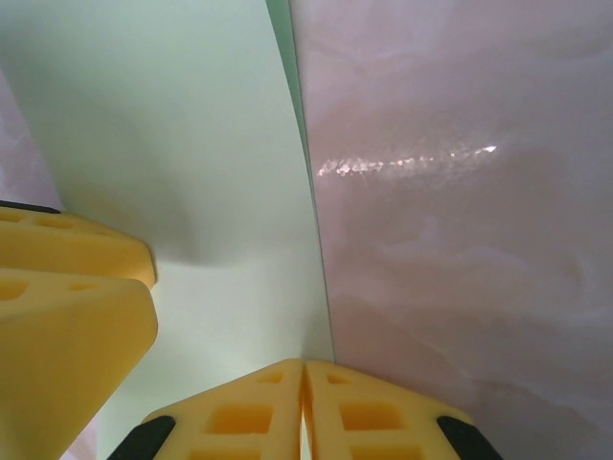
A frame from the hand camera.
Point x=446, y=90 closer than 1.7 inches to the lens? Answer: Nope.
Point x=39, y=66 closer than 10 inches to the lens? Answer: Yep.
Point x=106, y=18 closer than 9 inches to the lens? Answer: Yep.
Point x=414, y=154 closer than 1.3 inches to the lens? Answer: Nope.
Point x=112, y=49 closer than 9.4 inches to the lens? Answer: Yep.
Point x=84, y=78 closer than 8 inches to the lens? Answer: Yep.
